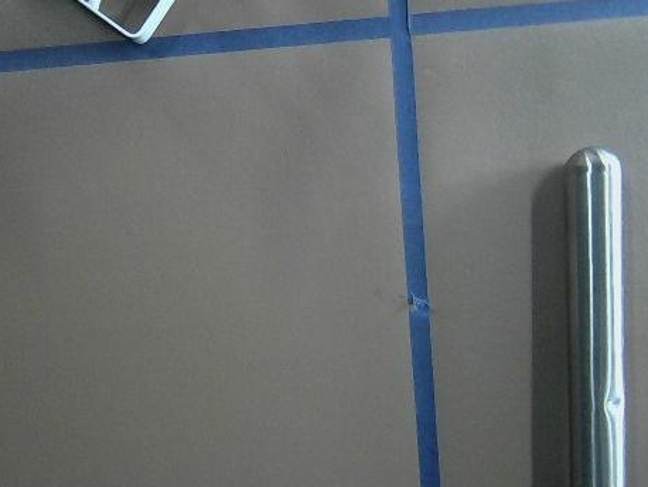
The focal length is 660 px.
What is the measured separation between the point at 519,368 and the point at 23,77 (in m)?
0.28

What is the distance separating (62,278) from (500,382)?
22.3cm

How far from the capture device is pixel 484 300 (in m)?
0.33

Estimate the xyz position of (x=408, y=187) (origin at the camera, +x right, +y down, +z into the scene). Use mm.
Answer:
(41, -27, 323)

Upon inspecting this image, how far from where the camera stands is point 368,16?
0.32 meters

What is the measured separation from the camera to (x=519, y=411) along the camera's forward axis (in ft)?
1.10

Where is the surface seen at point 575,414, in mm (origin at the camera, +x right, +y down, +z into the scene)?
(120, 82, 324)

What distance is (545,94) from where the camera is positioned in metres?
0.32

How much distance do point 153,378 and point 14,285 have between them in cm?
8.2

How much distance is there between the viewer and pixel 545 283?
1.084 ft

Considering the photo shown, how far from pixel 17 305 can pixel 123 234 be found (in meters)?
0.06

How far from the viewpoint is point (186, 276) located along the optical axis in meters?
0.32

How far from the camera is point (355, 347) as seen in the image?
0.33 m

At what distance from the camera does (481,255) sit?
328 mm

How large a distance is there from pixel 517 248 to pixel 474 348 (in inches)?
2.11

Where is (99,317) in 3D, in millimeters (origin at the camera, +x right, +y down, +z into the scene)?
(-111, 37, 319)

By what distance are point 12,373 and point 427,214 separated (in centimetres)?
22.1

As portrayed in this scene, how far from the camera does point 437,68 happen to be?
0.32 metres
